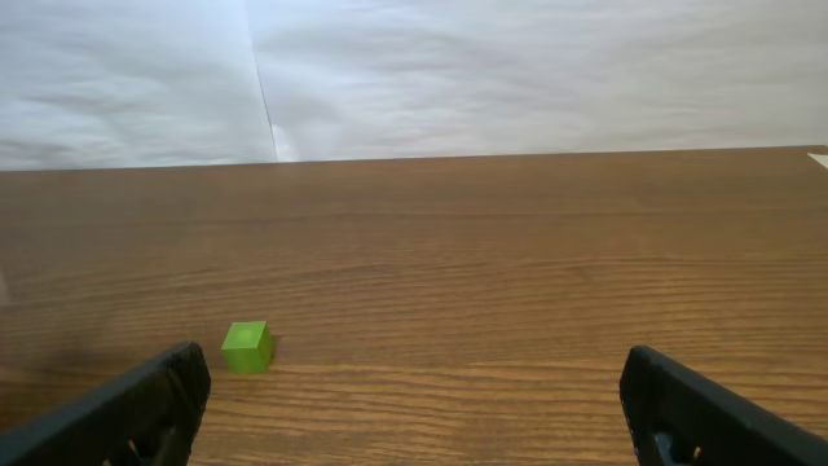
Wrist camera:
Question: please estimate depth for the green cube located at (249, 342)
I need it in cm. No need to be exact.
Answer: 31 cm

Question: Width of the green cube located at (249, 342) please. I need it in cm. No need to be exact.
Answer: 4 cm

